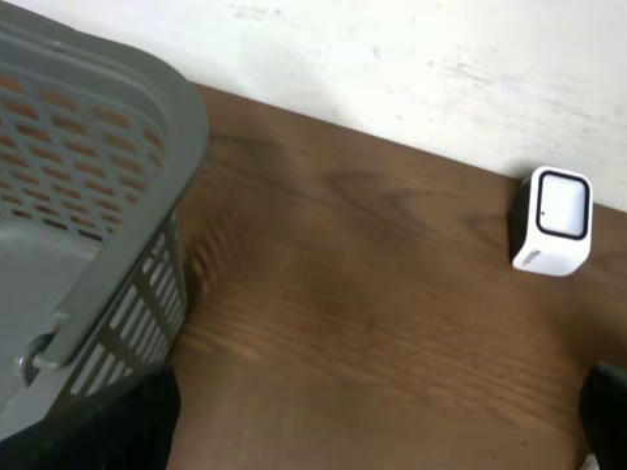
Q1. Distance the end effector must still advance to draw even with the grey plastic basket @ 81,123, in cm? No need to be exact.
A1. 25

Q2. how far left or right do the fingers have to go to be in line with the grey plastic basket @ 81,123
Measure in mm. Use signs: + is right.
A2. -220

